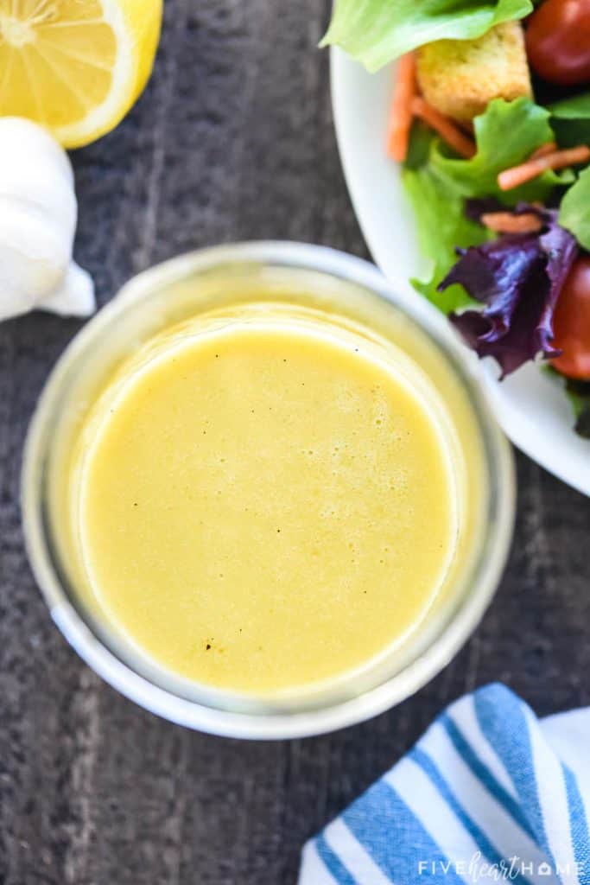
distance from camera to the jar rim at column 265, row 712? -> 26.5 centimetres.
From the crouton at column 474, row 71, how far is the shredded carrot at column 402, row 108? -> 1.6 centimetres.
What's the camera's distance to the crouton at column 474, row 71? -> 26.3 centimetres.
Work out how far the yellow vinaigrette dressing at column 266, row 498 is from the camera's viewpoint. -> 25.3 centimetres.
What depth does the camera see the shredded carrot at column 402, row 108 at? -> 27.2 centimetres.
what depth is the glass jar at column 234, row 296 at -> 27.3 centimetres.
What's the camera's distance to the spot at pixel column 440, row 175? -> 27.4 centimetres.
What's the depth to the spot at pixel column 360, row 634? -> 25.8 centimetres.
